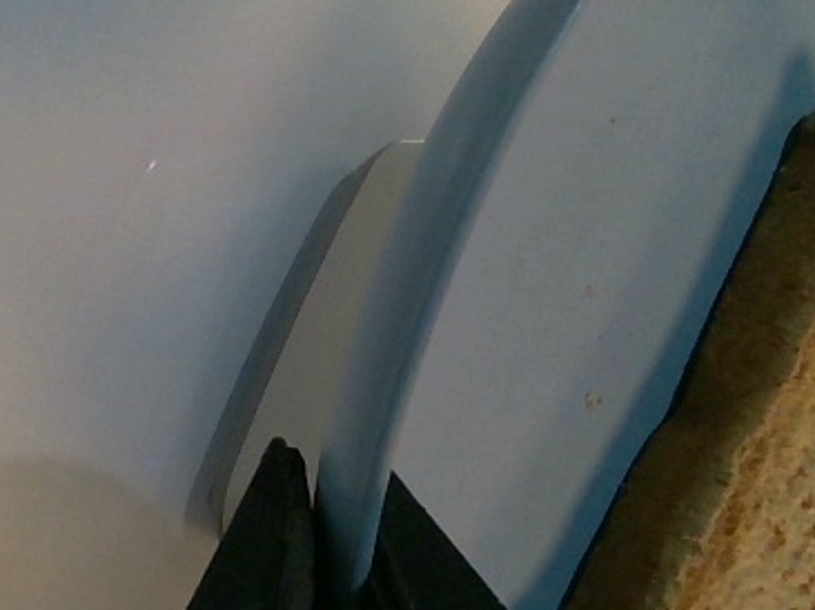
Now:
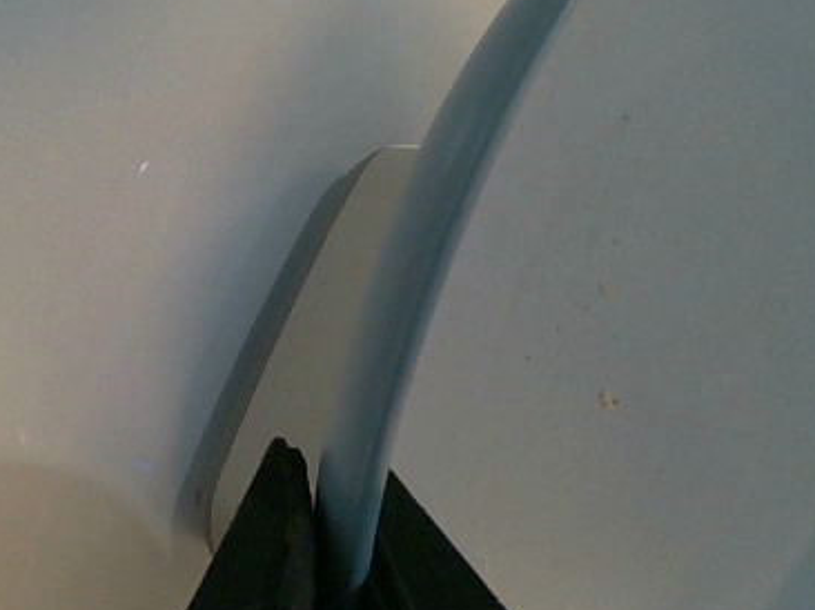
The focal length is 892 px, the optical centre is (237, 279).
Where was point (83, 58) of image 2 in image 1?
[90, 57]
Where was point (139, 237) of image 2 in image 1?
[148, 235]
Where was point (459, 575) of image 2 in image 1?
on the gripper
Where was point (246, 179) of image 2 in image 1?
[254, 175]
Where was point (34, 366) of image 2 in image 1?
[45, 365]
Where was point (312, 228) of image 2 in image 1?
[321, 224]
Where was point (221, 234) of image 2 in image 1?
[230, 232]
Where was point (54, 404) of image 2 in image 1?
[65, 403]
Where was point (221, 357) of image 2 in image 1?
[231, 354]
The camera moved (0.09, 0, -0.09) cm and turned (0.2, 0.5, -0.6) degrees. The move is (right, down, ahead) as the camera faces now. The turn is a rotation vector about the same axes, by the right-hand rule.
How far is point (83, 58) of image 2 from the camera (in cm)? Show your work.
Match in image 1: (90, 57)
Lens distortion: small
Corrected for the turn = (90, 57) rotated by (-0.2, -0.5, 0.6) degrees = (84, 58)
Parallax in x = 84 - 83 = 1 px, too small to triangulate
Estimated depth: about 38.0 cm
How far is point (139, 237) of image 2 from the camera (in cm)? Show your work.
Match in image 1: (148, 235)
Lens distortion: small
Corrected for the turn = (148, 235) rotated by (-0.2, -0.5, 0.6) degrees = (141, 237)
Parallax in x = 141 - 139 = 2 px, too small to triangulate
Estimated depth: about 40.0 cm
